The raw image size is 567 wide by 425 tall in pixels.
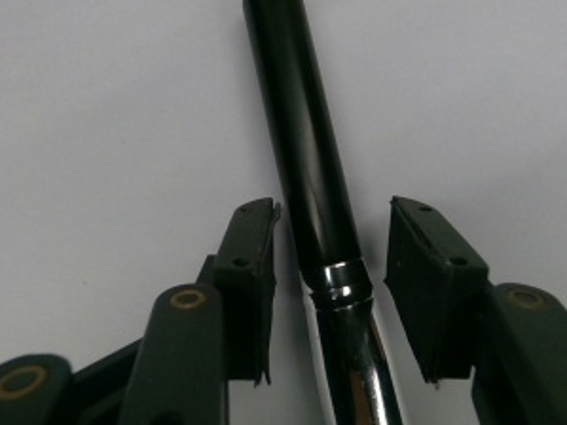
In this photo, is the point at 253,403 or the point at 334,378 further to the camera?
the point at 253,403

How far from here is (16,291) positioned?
117 mm

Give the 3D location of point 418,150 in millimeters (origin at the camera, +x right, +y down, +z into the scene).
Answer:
(39, -18, 117)

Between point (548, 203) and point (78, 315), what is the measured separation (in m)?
0.137

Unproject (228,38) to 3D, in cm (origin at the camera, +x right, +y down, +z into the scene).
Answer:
(-1.6, -5.1, 12.0)

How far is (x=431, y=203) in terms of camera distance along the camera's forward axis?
4.56 inches

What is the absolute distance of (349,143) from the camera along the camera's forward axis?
11.8cm

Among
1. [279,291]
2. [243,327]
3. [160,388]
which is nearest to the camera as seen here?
[160,388]

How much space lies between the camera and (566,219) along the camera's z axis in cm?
11.5

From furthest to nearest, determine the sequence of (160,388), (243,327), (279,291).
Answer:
1. (279,291)
2. (243,327)
3. (160,388)

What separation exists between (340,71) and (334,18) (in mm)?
16

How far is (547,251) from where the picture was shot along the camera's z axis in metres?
0.114

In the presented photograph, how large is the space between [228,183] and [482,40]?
0.279 ft

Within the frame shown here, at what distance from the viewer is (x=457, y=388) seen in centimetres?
11.3

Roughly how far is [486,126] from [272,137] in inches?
2.60

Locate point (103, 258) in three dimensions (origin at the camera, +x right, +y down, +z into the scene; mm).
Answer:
(-51, 13, 117)

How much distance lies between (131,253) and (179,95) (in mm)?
47

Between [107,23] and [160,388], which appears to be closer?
[160,388]

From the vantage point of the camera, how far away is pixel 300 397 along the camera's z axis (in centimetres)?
11.4

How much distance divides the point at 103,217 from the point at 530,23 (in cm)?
13.6

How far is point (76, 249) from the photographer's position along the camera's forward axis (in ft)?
0.386

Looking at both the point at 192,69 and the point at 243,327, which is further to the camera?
the point at 192,69

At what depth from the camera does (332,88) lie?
0.119 metres
